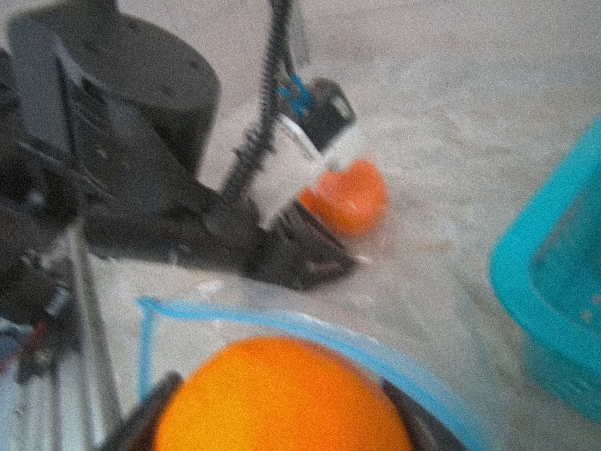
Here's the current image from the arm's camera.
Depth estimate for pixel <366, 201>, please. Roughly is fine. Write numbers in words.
twenty-five centimetres
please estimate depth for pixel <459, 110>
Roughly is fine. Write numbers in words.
forty centimetres
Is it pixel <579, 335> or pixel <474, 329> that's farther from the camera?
pixel <474, 329>
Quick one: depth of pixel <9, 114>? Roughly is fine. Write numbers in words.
fourteen centimetres
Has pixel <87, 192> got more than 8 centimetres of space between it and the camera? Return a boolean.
true
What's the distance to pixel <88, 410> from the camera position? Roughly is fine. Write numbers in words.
twenty-two centimetres
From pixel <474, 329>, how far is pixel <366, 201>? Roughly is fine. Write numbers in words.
thirteen centimetres
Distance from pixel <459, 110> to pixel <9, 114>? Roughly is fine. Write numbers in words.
forty-nine centimetres
